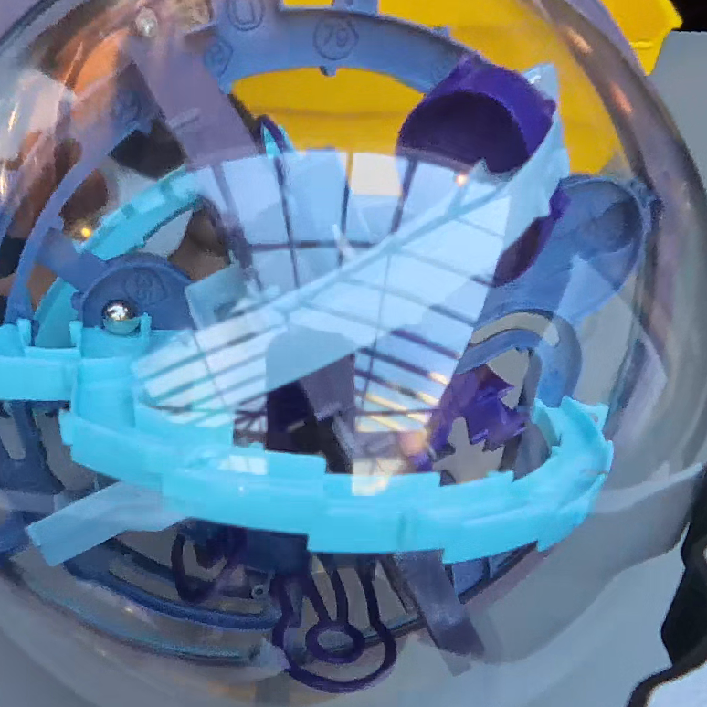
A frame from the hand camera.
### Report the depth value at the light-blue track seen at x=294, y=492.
9.2 cm

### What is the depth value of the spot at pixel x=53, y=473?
11.1 cm

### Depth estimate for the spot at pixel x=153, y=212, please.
11.3 cm

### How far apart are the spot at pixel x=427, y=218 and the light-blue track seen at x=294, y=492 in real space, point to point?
4.5 cm

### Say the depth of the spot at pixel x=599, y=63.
12.8 cm

